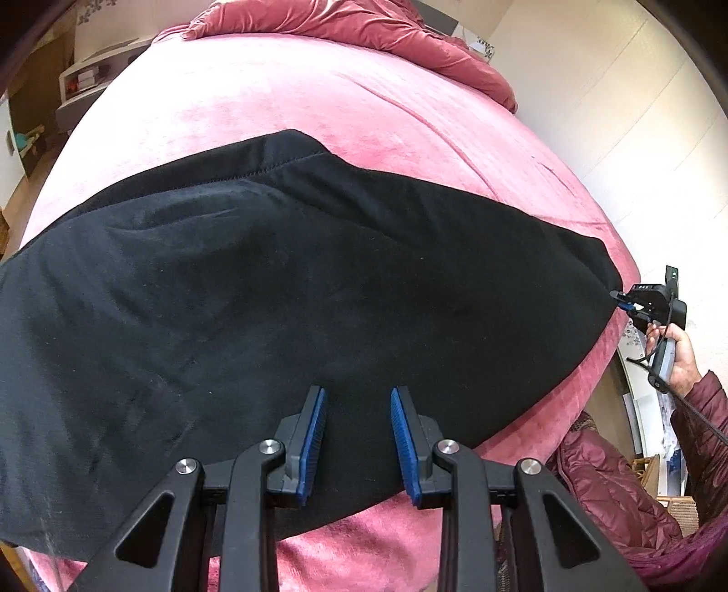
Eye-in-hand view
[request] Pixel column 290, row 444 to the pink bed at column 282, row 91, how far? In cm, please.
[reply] 40.3 cm
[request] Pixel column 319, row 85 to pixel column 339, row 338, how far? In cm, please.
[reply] 40.4 cm
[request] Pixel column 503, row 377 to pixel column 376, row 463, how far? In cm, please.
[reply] 11.1 cm
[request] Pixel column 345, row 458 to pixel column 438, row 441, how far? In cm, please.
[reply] 6.2 cm
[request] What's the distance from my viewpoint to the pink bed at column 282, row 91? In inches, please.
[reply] 10.8 in
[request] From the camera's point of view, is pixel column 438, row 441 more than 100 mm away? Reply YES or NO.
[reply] NO
